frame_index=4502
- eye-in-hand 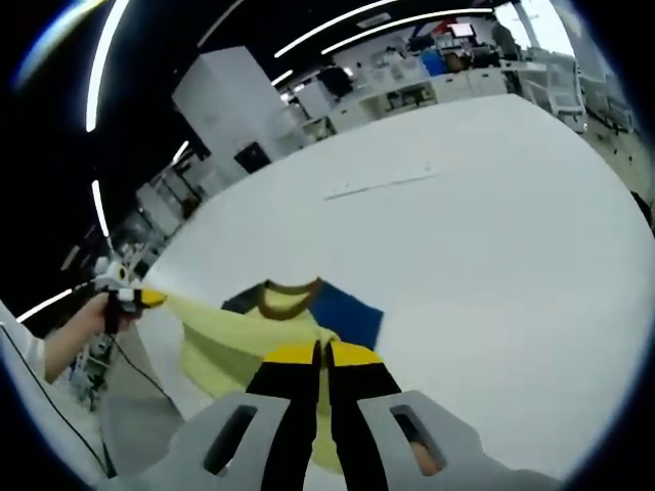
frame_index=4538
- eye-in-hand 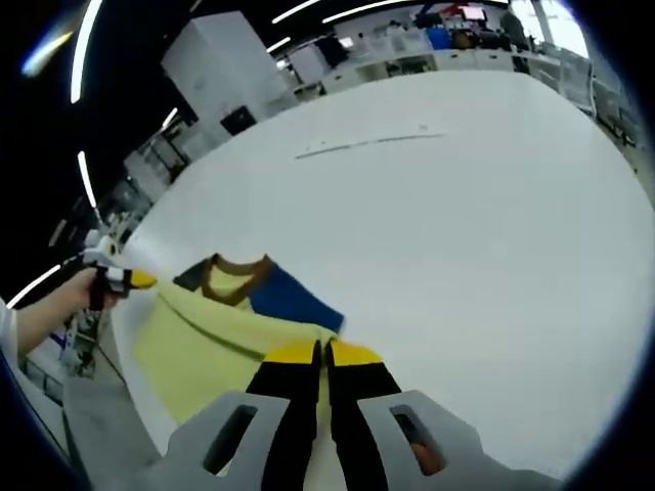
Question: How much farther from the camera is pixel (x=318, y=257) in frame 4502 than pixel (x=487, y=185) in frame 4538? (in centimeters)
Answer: 20.6

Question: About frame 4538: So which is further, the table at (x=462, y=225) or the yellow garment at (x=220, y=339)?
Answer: yellow garment

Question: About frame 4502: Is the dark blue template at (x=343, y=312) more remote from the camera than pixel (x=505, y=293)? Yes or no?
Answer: yes

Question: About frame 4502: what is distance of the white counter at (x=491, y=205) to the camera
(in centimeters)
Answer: 25.2

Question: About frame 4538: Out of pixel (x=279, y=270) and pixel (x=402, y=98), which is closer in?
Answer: pixel (x=279, y=270)

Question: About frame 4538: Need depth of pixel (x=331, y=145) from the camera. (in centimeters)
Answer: 38.3

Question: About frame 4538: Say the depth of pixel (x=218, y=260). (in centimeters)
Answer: 29.4

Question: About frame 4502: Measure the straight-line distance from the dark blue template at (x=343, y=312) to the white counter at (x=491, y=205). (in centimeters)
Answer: 27.1

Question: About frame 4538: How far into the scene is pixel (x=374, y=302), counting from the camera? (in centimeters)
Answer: 16.1

